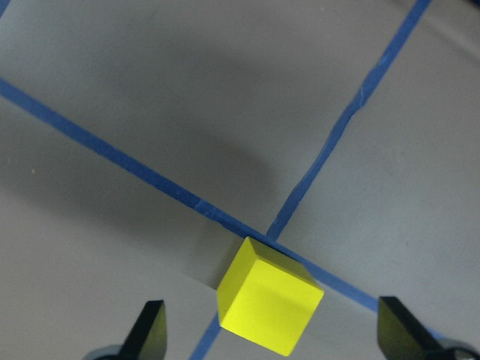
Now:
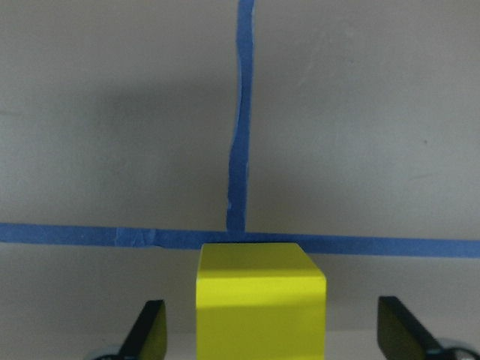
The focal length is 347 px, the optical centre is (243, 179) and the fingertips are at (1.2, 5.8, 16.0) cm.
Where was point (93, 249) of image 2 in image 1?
[179, 204]
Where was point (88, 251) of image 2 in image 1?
[175, 203]
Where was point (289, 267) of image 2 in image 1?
[303, 277]
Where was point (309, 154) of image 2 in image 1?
[338, 215]
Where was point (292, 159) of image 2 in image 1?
[326, 213]
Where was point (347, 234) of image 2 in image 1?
[335, 274]
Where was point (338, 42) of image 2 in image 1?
[389, 160]
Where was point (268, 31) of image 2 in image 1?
[354, 132]
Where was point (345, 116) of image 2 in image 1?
[370, 204]
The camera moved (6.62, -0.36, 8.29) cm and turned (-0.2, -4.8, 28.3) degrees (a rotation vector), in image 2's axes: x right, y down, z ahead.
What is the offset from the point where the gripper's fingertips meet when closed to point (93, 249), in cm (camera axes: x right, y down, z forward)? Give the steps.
In image 1: (179, 204)
Lens distortion: small
Corrected for the turn = (179, 204) rotated by (0.2, 4.8, -28.3) degrees = (226, 223)
Shift in x = 226 - 93 = 133 px
Pixels from centre = 226 - 243 = -17 px
Depth = (focal length × move right - pixels from centre × move ahead) / shift = (347 × 6.62 - (-17) × 8.29) / 133 = (2297.14 - (-140.93)) / 133 = 2438.07 / 133 = 18.3 cm
Right of the camera = (x - centre x) × depth / focal length = (93 - 243) × 18.3 / 347 = -7.9 cm
Down from the camera = (y - centre y) × depth / focal length = (249 - 179) × 18.3 / 347 = 3.7 cm
From the fingertips = (right, down, depth) - fingertips = (-7.9, 3.7, 18.3) - (1.2, 5.8, 16.0) = (-9.1, -2.1, 2.3) cm
Between the fingers? no
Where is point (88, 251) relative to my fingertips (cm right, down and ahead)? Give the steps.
In image 1: (175, 203)
Lens distortion: small
Corrected for the turn = (175, 203) rotated by (0.2, 4.8, -28.3) degrees = (223, 224)
Shift in x = 223 - 88 = 135 px
Pixels from centre = 223 - 243 = -20 px
Depth = (focal length × move right - pixels from centre × move ahead) / shift = (347 × 6.62 - (-20) × 8.29) / 135 = (2297.14 - (-165.8)) / 135 = 2462.94 / 135 = 18.2 cm
Right of the camera = (x - centre x) × depth / focal length = (88 - 243) × 18.2 / 347 = -8.1 cm
Down from the camera = (y - centre y) × depth / focal length = (251 - 179) × 18.2 / 347 = 3.8 cm
From the fingertips = (right, down, depth) - fingertips = (-8.1, 3.8, 18.2) - (1.2, 5.8, 16.0) = (-9.3, -2.0, 2.2) cm
Between the fingers? no
